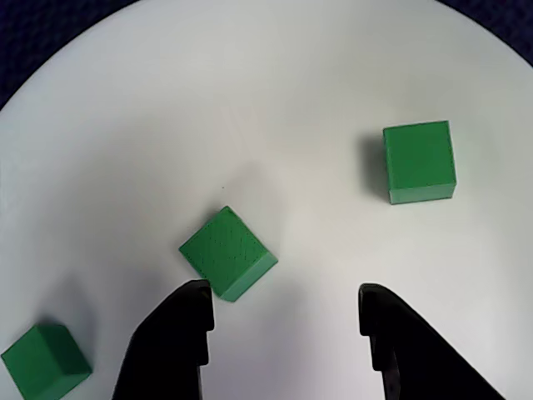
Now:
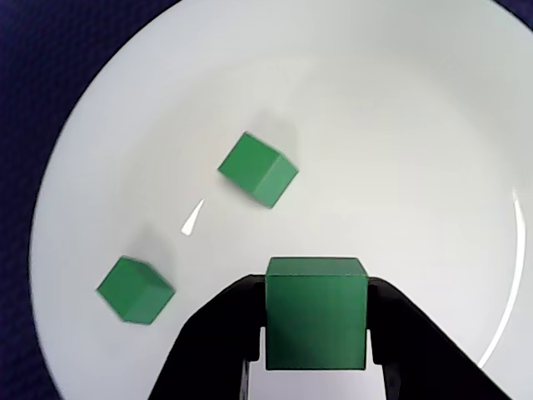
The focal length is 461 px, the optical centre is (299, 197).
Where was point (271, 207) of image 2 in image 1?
[234, 301]
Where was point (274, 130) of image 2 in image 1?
[254, 186]
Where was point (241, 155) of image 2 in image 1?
[208, 238]
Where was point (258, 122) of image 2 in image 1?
[233, 169]
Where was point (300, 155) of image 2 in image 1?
[284, 233]
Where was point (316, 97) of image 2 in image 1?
[321, 152]
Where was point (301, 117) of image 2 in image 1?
[294, 177]
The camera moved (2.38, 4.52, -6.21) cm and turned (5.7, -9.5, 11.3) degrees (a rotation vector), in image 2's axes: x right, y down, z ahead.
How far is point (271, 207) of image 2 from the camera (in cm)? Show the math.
Match in image 1: (234, 301)
Lens distortion: small
Corrected for the turn = (234, 301) rotated by (-5.7, 9.5, -11.3) degrees = (336, 353)
Parallax in y = 353 - 207 = 146 px
Pixels from centre = 353 - 197 = 156 px
Depth = (focal length * move down - pixels from centre * move ahead) / parallax = (461 * 4.52 - 156 * (-6.21)) / 146 = (2083.72 - (-968.76)) / 146 = 3052.48 / 146 = 20.9 cm
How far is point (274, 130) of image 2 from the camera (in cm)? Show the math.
Match in image 1: (254, 186)
Lens distortion: small
Corrected for the turn = (254, 186) rotated by (-5.7, 9.5, -11.3) degrees = (333, 233)
Parallax in y = 233 - 130 = 103 px
Pixels from centre = 233 - 197 = 36 px
Depth = (focal length * move down - pixels from centre * move ahead) / parallax = (461 * 4.52 - 36 * (-6.21)) / 103 = (2083.72 - (-223.56)) / 103 = 2307.28 / 103 = 22.4 cm
